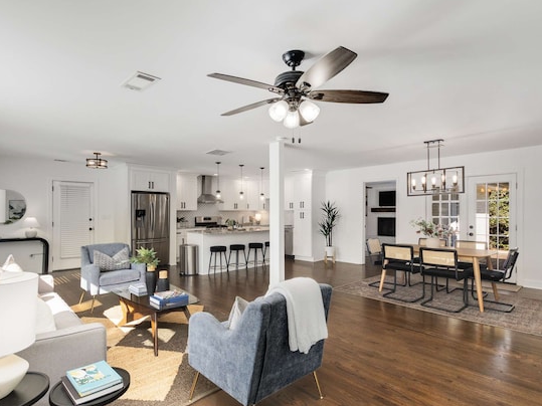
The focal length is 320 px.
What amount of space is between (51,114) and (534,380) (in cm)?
551

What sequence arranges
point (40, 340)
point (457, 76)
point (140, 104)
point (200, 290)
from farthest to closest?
point (200, 290) → point (140, 104) → point (457, 76) → point (40, 340)

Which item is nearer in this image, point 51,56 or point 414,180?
point 51,56

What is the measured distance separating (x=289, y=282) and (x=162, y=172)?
6.70m

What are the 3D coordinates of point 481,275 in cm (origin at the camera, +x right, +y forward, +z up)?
(312, 497, -109)

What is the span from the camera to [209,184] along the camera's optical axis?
979cm

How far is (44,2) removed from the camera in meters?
1.71

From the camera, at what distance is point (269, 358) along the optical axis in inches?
79.2

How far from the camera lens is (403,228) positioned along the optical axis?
25.4 ft

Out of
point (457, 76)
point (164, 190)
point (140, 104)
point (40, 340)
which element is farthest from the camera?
point (164, 190)

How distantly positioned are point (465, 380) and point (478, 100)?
8.87 ft

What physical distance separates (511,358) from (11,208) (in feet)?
28.4

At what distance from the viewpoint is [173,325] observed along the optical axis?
3840 millimetres

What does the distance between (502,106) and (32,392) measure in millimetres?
4671

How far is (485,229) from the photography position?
6643mm

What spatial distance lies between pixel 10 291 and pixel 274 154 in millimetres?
4385

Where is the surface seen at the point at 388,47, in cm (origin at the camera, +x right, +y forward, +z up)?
(83, 232, 110)

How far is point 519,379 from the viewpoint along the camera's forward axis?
2.83m

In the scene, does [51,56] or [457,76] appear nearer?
[51,56]

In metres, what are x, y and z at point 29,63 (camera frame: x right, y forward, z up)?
(-1.89, 2.42, 1.09)

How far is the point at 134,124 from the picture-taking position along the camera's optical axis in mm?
4133

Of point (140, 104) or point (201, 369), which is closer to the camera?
point (201, 369)

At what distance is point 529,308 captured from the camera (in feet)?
15.8
